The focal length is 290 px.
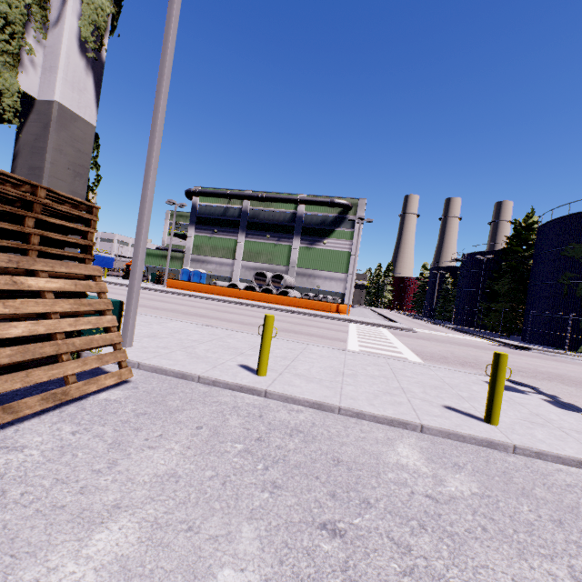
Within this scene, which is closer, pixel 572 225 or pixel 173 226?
pixel 572 225

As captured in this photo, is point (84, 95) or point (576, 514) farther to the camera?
point (84, 95)

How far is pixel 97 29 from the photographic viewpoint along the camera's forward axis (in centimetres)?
650

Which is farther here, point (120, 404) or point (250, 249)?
point (250, 249)

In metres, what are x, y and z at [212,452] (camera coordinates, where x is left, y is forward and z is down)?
(0.86, 3.18, 1.76)

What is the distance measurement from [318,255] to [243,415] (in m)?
36.0

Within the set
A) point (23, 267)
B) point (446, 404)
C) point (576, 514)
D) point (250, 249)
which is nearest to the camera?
point (576, 514)

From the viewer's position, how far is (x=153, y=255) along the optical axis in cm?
4450

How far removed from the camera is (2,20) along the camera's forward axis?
5.26 m

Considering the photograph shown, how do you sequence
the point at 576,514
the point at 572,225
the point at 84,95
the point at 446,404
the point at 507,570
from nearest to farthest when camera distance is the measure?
the point at 507,570
the point at 576,514
the point at 446,404
the point at 84,95
the point at 572,225

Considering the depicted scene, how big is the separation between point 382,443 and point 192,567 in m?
2.79

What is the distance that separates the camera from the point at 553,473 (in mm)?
3783

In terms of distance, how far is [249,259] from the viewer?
4128 centimetres

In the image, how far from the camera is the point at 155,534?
2.09m

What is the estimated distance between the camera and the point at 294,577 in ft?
6.29

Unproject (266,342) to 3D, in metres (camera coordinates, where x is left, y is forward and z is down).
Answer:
(0.46, 5.60, 0.99)

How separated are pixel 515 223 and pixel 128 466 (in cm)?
4834

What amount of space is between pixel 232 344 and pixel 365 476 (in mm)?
5608

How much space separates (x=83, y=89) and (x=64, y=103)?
660mm

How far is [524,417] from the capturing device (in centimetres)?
539

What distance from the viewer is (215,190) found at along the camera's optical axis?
41000mm

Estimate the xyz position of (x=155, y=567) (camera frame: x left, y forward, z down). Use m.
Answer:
(0.87, 1.85, 1.76)

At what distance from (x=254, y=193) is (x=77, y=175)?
34.9m
